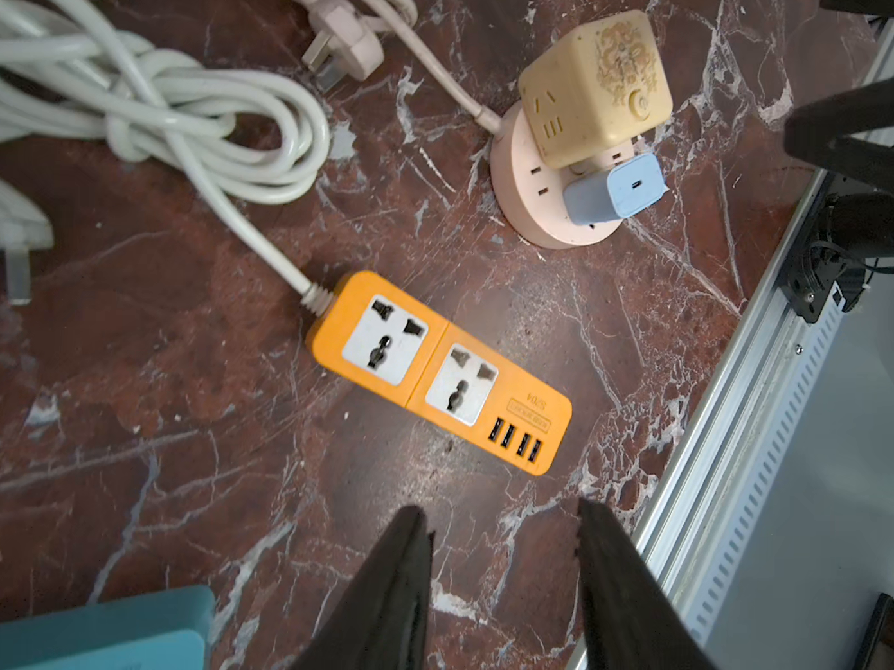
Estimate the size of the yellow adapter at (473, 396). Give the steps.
Physical size: about 15.6 cm
Edges: (330, 308), (557, 447)
Size in pixels = sqrt((557 - 330)^2 + (447 - 308)^2) = 266 px
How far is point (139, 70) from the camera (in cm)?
16.3
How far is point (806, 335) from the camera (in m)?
0.450
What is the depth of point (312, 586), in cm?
23.3
